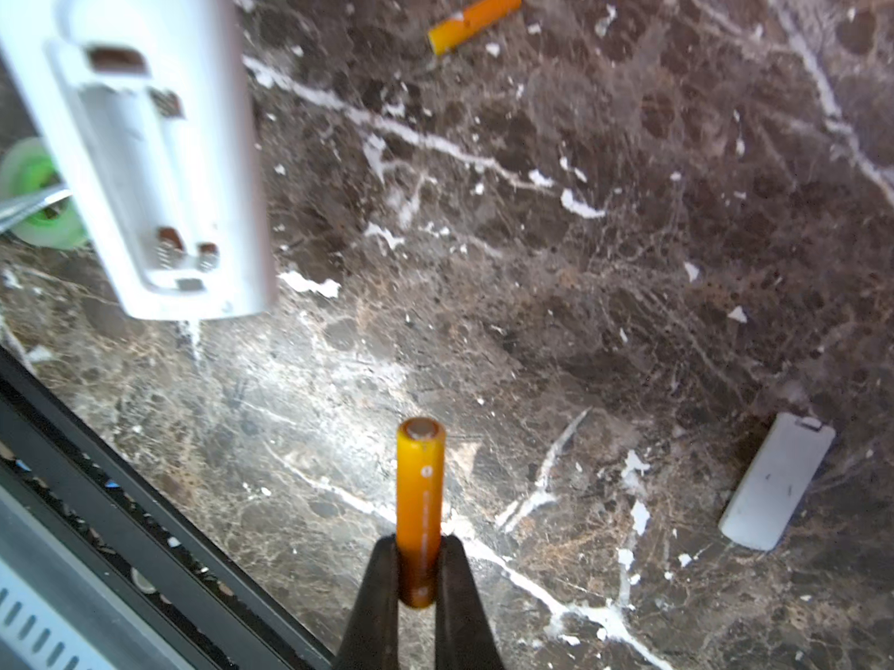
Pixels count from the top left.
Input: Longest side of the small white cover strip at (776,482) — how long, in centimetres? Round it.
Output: approximately 6 cm
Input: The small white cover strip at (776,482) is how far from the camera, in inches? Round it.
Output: approximately 7 in
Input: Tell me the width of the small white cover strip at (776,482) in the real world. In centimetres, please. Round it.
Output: approximately 3 cm
